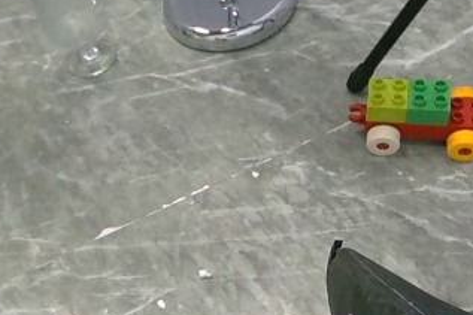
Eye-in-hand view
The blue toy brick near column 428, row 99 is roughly 1.2 inches across.
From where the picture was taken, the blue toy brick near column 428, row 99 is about 18.6 inches away.
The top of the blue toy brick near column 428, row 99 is 2.0 inches above the table.
